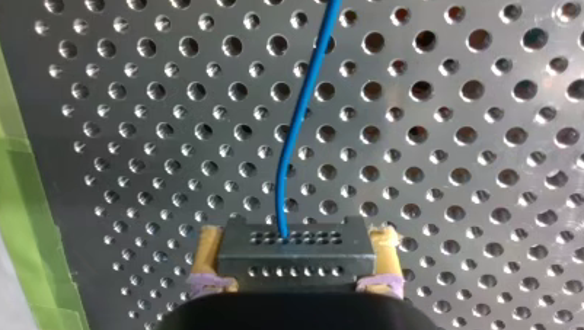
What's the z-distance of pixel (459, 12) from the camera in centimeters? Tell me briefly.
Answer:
Maybe 16.9 cm.
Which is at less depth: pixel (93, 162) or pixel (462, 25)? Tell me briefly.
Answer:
Looks like pixel (462, 25).
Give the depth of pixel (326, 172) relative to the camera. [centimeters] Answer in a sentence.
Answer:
I'd say 21.3 cm.
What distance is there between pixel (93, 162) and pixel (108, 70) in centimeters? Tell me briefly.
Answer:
Roughly 5.2 cm in a straight line.
